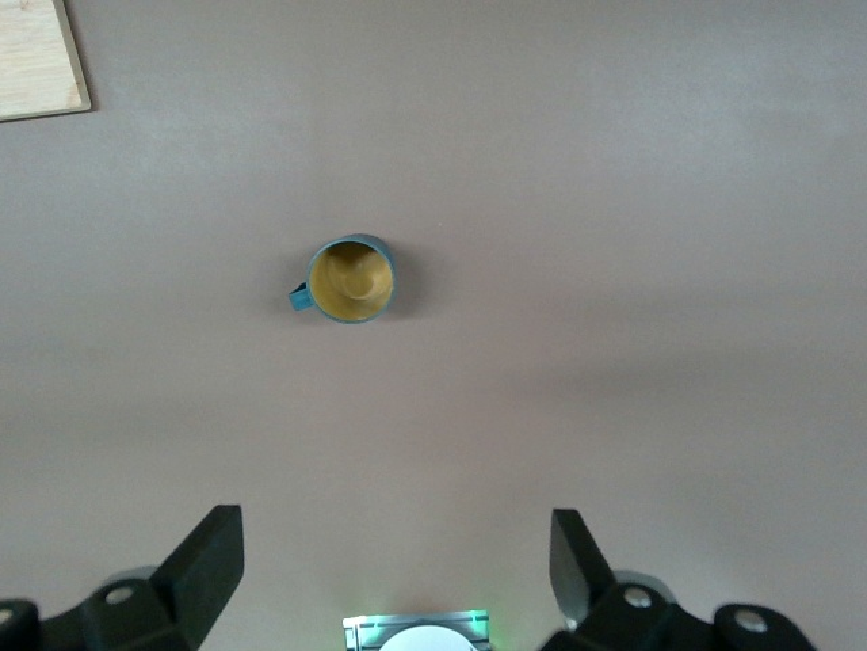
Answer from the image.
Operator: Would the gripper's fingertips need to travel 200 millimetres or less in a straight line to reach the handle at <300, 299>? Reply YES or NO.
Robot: NO
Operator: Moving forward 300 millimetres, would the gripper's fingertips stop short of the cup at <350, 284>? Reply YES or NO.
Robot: YES
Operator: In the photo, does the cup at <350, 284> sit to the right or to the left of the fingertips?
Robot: Left
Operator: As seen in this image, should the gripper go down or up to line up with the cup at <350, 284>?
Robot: Up
